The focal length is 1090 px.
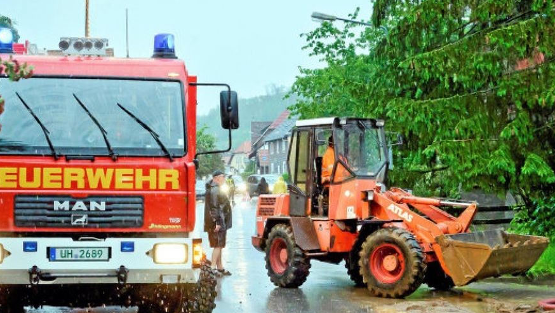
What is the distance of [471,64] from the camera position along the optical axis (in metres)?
19.8

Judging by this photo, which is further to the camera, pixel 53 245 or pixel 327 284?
pixel 327 284

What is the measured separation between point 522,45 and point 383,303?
637 centimetres

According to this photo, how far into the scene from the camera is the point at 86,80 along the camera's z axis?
1097cm

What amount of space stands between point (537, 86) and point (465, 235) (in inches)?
194

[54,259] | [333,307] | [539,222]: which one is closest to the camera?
[54,259]

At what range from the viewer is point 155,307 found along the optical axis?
37.6 feet

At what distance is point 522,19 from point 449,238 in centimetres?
728

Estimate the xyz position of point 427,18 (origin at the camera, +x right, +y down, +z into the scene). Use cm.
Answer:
(286, -262, 2092)

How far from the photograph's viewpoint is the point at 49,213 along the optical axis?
10.3m

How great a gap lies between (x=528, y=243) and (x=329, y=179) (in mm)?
3413

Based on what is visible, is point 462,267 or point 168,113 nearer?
point 168,113

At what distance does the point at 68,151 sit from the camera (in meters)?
10.5

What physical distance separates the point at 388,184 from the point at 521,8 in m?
5.58

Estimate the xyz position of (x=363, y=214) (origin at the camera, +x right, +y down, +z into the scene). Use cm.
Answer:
(131, 88, 1676)

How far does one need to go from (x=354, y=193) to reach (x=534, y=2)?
5200 millimetres

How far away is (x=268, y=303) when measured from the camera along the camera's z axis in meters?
15.0

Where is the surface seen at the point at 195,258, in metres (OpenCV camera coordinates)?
(-0.78, 0.98, 10.49)

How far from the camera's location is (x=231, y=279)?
61.7ft

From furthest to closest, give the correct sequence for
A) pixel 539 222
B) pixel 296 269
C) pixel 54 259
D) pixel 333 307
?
pixel 539 222
pixel 296 269
pixel 333 307
pixel 54 259

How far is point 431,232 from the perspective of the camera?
15630 mm

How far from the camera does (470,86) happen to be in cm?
2087

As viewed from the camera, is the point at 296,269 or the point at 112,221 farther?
the point at 296,269
